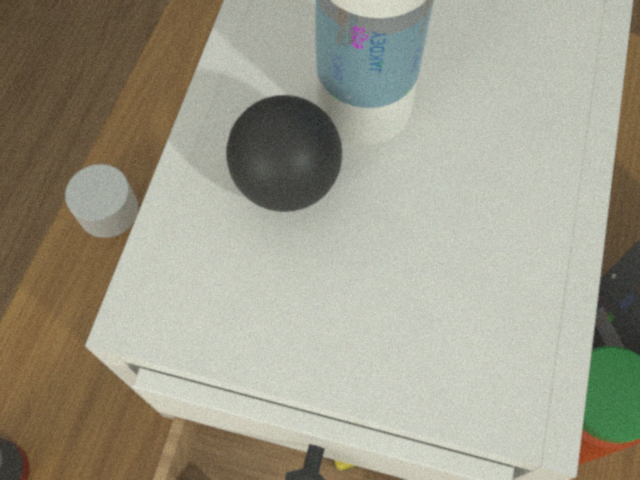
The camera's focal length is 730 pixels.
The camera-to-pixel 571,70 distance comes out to forty-seven centimetres.
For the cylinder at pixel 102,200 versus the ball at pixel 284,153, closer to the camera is the ball.
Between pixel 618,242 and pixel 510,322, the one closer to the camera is pixel 510,322.
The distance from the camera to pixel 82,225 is sixty-five centimetres.
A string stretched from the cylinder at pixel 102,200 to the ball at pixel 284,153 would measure thirty centimetres.
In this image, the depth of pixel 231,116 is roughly forty-six centimetres.
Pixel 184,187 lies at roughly forty-four centimetres from the camera.
